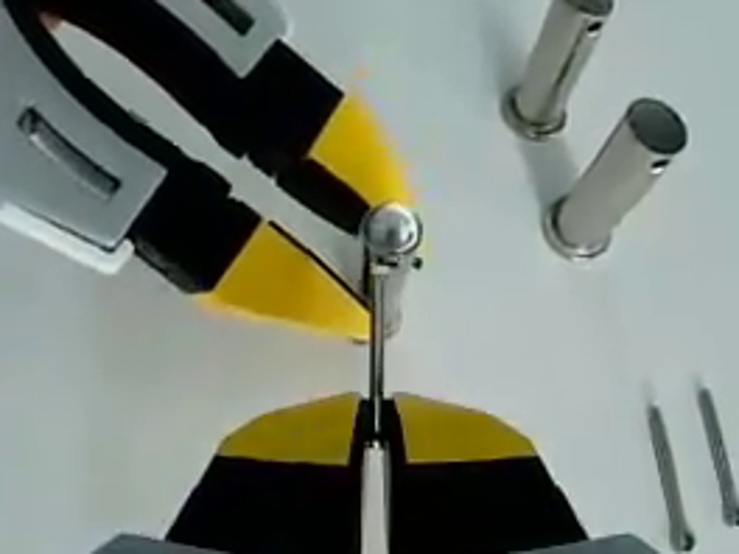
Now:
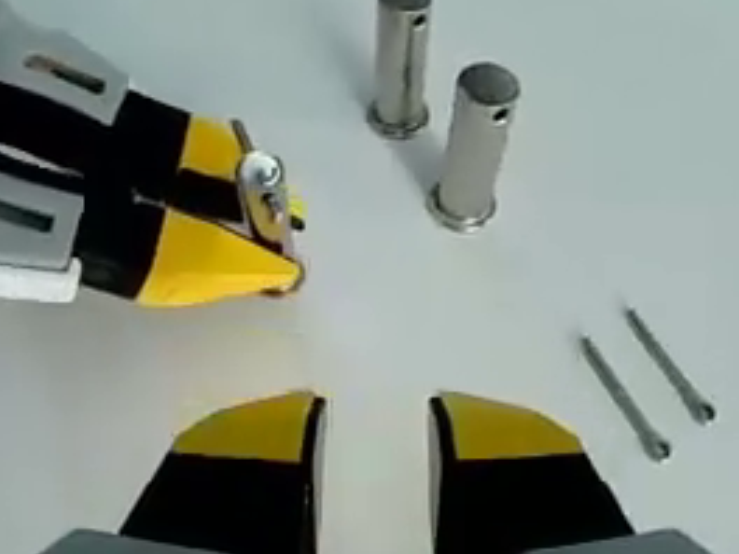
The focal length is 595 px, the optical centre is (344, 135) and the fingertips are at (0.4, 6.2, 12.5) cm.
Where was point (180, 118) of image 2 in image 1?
[329, 95]
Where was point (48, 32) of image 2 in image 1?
out of view
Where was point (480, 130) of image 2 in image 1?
[630, 168]
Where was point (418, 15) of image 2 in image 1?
[595, 21]
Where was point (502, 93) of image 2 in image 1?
[668, 142]
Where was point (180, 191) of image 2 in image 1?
[295, 181]
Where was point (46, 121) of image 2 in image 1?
[166, 50]
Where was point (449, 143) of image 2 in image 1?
[589, 167]
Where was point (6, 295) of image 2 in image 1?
[50, 245]
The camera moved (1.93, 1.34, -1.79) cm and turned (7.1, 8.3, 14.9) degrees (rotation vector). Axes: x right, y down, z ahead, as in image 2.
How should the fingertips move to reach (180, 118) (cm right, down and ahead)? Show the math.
Match in image 1: (329, 95)
Lens distortion: too large to triangulate
Estimated depth: about 17.6 cm
Right of the camera = (x - centre x) * depth / focal length = (180 - 344) * 17.6 / 595 = -4.9 cm
Down from the camera = (y - centre y) * depth / focal length = (118 - 135) * 17.6 / 595 = -0.5 cm
Offset = (right, down, depth) - fingertips = (-4.9, -0.5, 17.6) - (0.4, 6.2, 12.5) = (-5.3, -6.7, 5.1) cm
Between the fingers? no
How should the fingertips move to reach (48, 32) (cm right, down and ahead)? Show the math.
Match in image 1: out of view, so can't triangulate
Estimated depth: about 16.7 cm
Right of the camera: about -9.2 cm
Down from the camera: about -3.2 cm
Offset = (right, down, depth) - fingertips = (-9.2, -3.2, 16.7) - (0.4, 6.2, 12.5) = (-9.6, -9.4, 4.2) cm
Between the fingers? no
